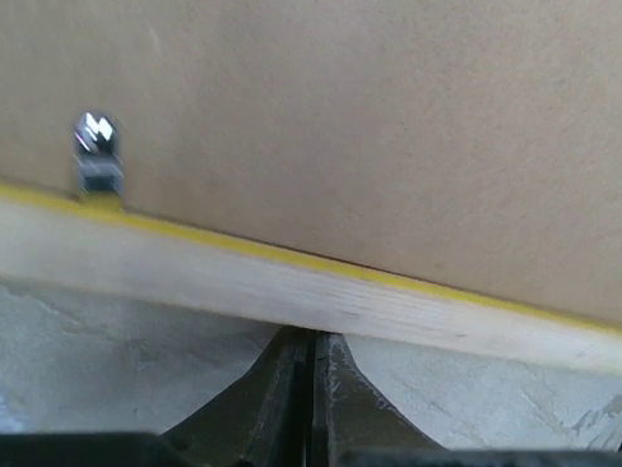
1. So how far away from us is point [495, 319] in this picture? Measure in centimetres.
approx. 17.5 centimetres
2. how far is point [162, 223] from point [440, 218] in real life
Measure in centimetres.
approx. 7.6 centimetres
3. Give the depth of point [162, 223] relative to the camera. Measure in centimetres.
approx. 12.7 centimetres
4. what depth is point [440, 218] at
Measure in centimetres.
approx. 15.4 centimetres
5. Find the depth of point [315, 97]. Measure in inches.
approx. 5.0 inches
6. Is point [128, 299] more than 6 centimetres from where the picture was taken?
yep
